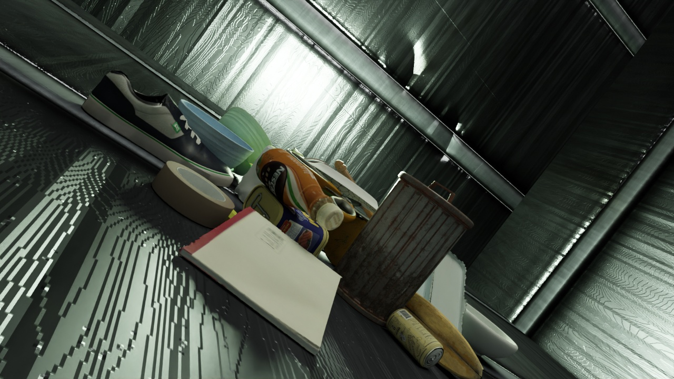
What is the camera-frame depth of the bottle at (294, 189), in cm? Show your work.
Edges: (263, 152), (338, 227)
Real span across the view ≈ 14.7 cm
Apparent span = √((338 - 263)² + (227 - 152)²) = 106 px
Focal length ≈ 480 px
Depth = focal length · real span / apparent span = 480 · 14.7 / 106 = 66.6 cm
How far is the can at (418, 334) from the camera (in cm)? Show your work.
Edges: (391, 314), (438, 362)
Real span across the view ≈ 9.1 cm
Apparent span = √((438 - 391)² + (362 - 314)²) = 67 px
Depth = focal length · real span / apparent span = 480 · 9.1 / 67 = 65.2 cm
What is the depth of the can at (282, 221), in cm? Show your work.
Edges: (250, 193), (326, 244)
Real span across the view ≈ 13.8 cm
Apparent span = √((326 - 250)² + (244 - 193)²) = 92 px
Depth = focal length · real span / apparent span = 480 · 13.8 / 92 = 72.0 cm
